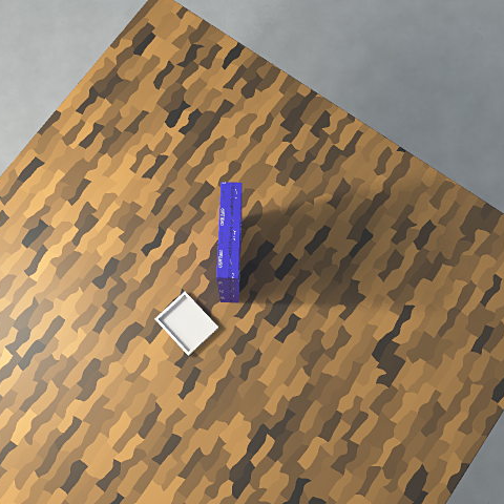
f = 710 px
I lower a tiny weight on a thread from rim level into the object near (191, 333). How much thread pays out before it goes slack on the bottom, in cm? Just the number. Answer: 1
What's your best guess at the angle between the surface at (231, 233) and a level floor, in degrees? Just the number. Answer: 0
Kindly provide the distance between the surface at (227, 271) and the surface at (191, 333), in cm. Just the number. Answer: 21
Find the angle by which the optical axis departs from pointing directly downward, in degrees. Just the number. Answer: 13
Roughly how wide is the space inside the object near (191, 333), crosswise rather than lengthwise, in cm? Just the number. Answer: 6
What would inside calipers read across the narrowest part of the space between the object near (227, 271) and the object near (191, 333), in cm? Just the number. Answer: 3
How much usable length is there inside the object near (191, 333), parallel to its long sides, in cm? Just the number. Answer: 7
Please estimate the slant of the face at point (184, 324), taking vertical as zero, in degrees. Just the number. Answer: 90
